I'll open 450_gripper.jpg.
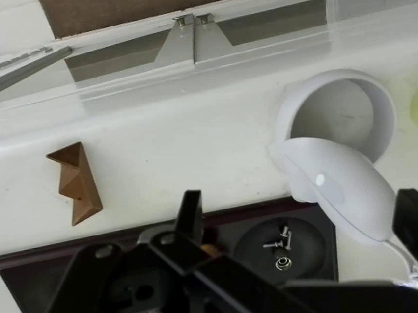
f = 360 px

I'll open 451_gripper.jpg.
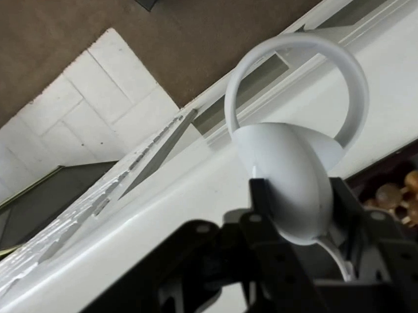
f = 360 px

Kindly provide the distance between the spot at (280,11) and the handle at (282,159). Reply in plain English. The straight-line distance between the spot at (280,11) and the handle at (282,159) is 57.3in.
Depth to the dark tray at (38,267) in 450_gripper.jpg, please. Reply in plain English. The estimated depth of the dark tray at (38,267) in 450_gripper.jpg from the camera is 12.8in.
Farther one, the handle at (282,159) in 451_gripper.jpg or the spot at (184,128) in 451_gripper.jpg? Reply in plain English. Comparing how far the handle at (282,159) in 451_gripper.jpg and the spot at (184,128) in 451_gripper.jpg are from the camera, the farther is the spot at (184,128) in 451_gripper.jpg.
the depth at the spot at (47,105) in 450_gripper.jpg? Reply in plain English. From where the picture was taken, the spot at (47,105) in 450_gripper.jpg is about 14.4in away.
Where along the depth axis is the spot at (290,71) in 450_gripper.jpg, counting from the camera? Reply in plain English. The spot at (290,71) in 450_gripper.jpg has a depth from the camera of 11.1in.
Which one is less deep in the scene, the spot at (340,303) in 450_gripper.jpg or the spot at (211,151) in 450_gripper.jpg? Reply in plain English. Between the spot at (340,303) in 450_gripper.jpg and the spot at (211,151) in 450_gripper.jpg, the one more in the foreground is the spot at (340,303) in 450_gripper.jpg.
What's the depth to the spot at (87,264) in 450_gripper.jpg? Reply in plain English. The camera is separated from the spot at (87,264) in 450_gripper.jpg by 4.1in.
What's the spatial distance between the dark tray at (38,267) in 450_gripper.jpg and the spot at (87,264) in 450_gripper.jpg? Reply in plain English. The estimated distance from the spot at (87,264) in 450_gripper.jpg to the dark tray at (38,267) in 450_gripper.jpg is 10.1in.
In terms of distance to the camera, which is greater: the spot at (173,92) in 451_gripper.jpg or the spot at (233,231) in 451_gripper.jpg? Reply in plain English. When the spot at (173,92) in 451_gripper.jpg and the spot at (233,231) in 451_gripper.jpg are compared by camera distance, the farther is the spot at (173,92) in 451_gripper.jpg.
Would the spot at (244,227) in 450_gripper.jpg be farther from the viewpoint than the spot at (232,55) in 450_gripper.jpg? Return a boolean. False
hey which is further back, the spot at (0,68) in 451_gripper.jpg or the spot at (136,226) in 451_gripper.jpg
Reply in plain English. Of the spot at (0,68) in 451_gripper.jpg and the spot at (136,226) in 451_gripper.jpg, the more distant from the viewpoint is the spot at (0,68) in 451_gripper.jpg.
